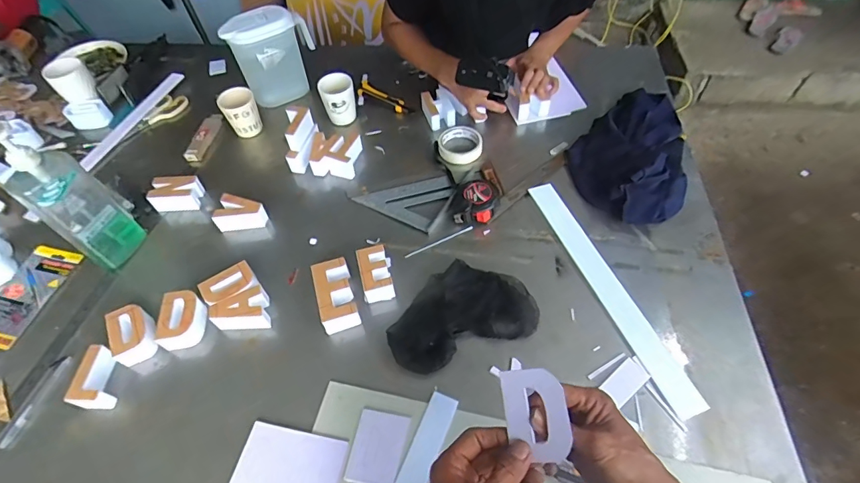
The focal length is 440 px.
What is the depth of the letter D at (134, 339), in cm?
70.1
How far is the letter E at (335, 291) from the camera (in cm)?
72.9
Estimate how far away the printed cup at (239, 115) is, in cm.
97.4
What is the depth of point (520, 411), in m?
0.39
